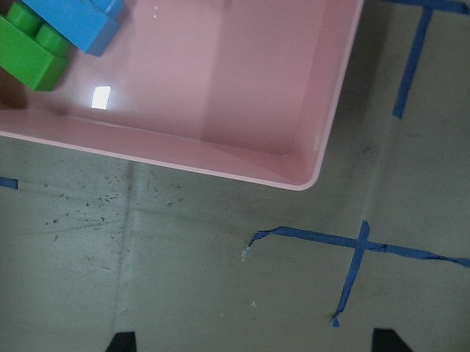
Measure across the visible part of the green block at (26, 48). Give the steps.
True span ≈ 5.6 cm
Endpoints: (8, 72), (46, 24)
Apparent span = sqrt((46 - 8)^2 + (72 - 24)^2) = 61 px
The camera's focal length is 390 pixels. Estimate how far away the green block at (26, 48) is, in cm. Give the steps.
Distance = focal length * true span / apparent span = 390 * 5.6 / 61 = 35.8 cm
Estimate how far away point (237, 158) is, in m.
0.345
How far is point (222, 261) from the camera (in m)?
0.423
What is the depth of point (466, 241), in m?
0.402
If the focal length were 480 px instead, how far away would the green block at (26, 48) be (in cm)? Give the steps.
Distance = focal length * true span / apparent span = 480 * 5.6 / 61 = 44.1 cm
